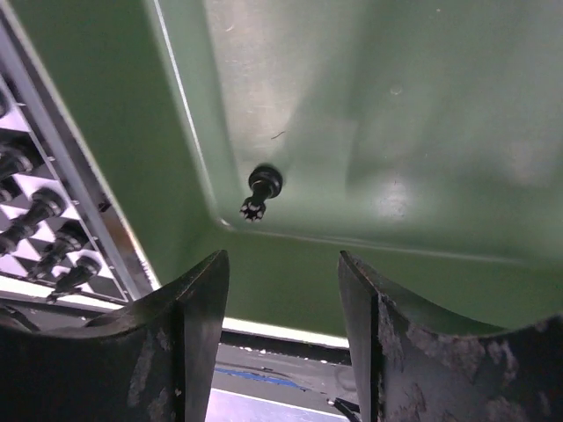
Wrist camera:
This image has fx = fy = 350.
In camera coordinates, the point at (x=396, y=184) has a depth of 160 millimetres.
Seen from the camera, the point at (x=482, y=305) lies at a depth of 162 millimetres.
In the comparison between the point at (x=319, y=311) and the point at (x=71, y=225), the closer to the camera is the point at (x=319, y=311).
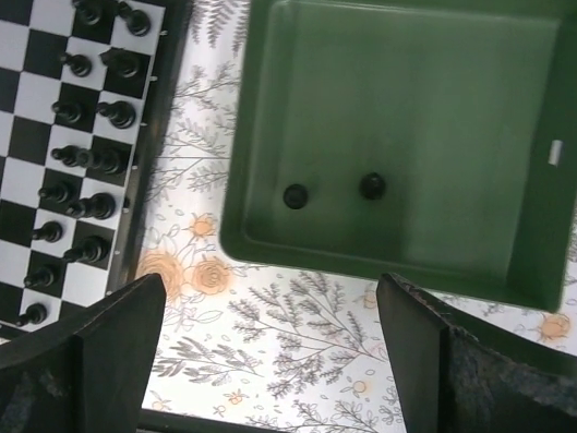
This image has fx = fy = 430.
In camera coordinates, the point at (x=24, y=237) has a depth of 312 millimetres.
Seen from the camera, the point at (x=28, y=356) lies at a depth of 76 millimetres.
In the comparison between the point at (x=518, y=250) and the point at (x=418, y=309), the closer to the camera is the point at (x=418, y=309).
